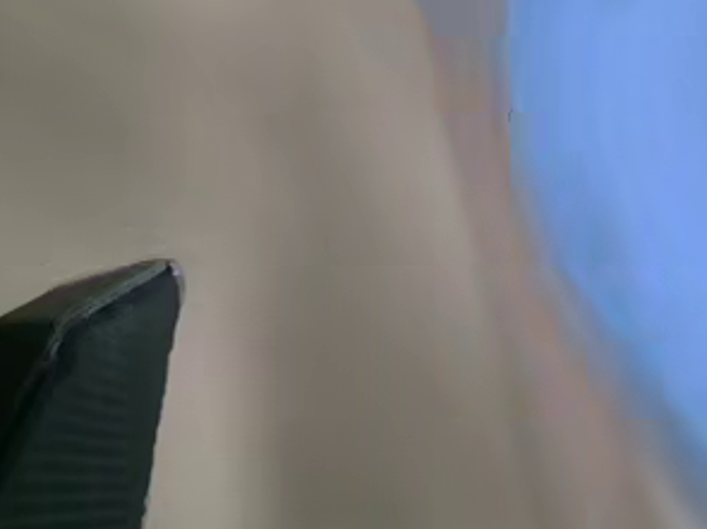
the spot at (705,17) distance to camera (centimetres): 16
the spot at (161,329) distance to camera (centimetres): 10
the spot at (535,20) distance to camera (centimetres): 16
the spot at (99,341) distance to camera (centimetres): 8
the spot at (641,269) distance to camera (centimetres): 14
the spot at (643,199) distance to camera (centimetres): 15
